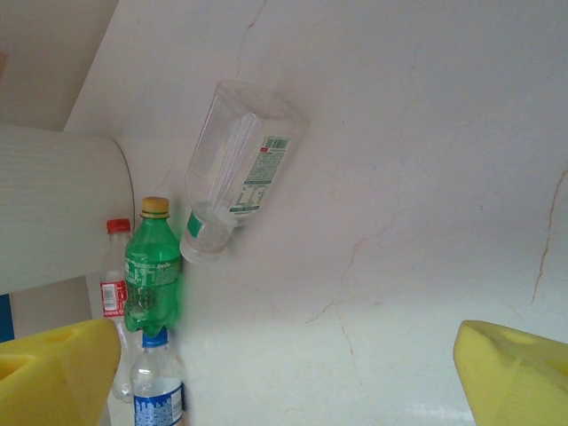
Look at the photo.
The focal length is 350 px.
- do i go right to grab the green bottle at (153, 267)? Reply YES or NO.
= NO
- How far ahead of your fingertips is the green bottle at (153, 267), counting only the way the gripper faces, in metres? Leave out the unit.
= 0.255
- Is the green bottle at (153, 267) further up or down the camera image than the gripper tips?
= up
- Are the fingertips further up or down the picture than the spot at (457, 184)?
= down
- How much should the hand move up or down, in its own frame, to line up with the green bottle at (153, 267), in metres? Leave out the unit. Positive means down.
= 0.161
